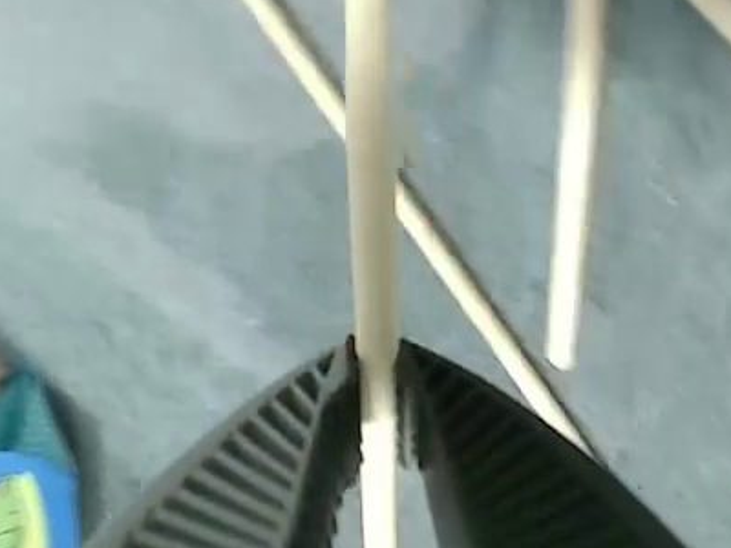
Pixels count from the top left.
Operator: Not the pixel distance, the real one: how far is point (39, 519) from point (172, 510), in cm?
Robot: The segment joining point (39, 519) and point (172, 510) has a length of 36.6 centimeters.
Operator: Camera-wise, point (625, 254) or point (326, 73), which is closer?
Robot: Between point (625, 254) and point (326, 73), the one closer to the camera is point (625, 254).
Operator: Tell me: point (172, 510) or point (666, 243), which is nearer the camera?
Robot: Of point (172, 510) and point (666, 243), the lower depth value goes to point (172, 510).
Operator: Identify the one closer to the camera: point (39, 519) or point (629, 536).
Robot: Between point (39, 519) and point (629, 536), the one closer to the camera is point (629, 536).
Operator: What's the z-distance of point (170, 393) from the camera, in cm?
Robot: Along the camera's viewing axis, point (170, 393) is 38.7 centimeters out.
